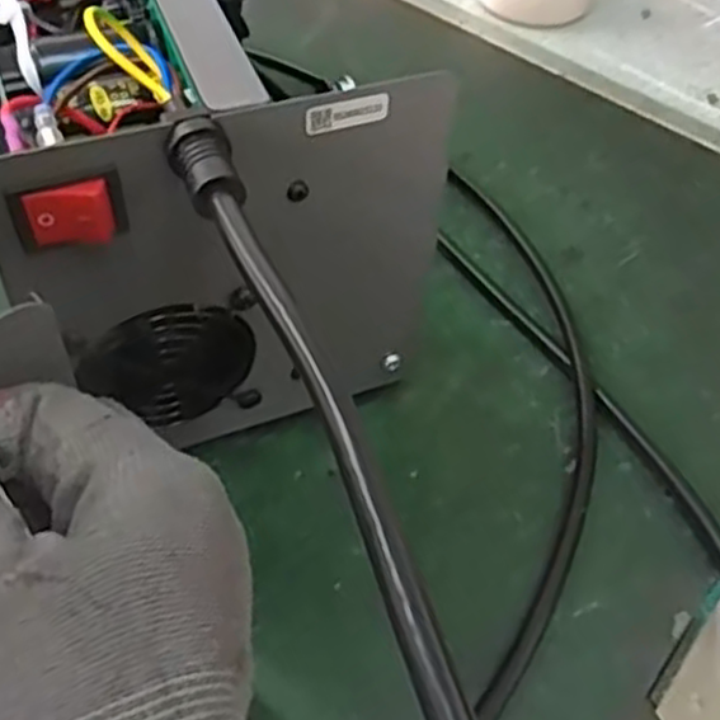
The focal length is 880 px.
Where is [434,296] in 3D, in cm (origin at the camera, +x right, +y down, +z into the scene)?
(3.9, -3.3, 46.0)

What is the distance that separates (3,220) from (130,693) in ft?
0.497

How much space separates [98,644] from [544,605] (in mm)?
234

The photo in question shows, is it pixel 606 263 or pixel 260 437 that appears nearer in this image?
pixel 260 437

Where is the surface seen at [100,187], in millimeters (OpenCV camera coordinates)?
(-76, -50, 255)

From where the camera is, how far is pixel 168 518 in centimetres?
18.0

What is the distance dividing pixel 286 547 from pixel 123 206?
16.5cm

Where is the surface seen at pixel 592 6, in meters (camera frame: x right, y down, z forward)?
(0.182, -0.276, 0.669)

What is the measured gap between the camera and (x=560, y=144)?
549 mm

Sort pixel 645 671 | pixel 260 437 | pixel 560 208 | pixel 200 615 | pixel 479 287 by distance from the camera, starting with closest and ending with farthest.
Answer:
pixel 200 615 < pixel 645 671 < pixel 260 437 < pixel 479 287 < pixel 560 208

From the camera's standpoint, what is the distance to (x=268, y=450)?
0.395 meters

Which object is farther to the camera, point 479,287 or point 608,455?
point 479,287

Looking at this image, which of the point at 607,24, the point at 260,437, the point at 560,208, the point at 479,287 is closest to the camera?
the point at 260,437

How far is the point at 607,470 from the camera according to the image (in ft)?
1.301

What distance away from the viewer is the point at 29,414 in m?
0.203

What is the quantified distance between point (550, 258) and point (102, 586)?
0.365 metres

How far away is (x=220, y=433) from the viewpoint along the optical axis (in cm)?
37.9

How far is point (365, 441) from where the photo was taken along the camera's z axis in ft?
1.316

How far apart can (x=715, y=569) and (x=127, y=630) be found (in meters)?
0.282

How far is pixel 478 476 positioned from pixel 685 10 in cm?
48.5

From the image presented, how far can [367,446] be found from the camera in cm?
40.1

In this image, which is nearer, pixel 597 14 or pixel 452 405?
pixel 452 405

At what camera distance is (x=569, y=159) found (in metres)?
0.540
